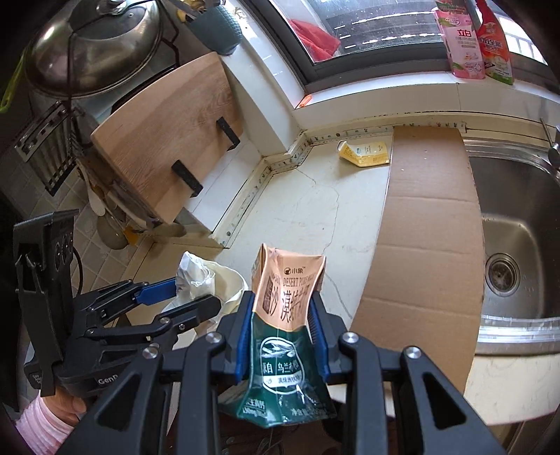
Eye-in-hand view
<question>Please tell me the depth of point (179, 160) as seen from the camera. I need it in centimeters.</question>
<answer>About 33.0 cm from the camera.</answer>
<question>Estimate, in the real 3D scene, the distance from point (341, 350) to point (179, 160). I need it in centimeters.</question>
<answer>37.7 cm</answer>
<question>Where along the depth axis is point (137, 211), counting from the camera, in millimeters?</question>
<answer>452 mm.</answer>
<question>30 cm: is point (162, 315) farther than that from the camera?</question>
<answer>no</answer>
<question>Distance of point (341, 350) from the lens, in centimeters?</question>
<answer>The depth is 7.3 cm.</answer>
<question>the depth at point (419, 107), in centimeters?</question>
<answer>Looks like 34.1 cm.</answer>
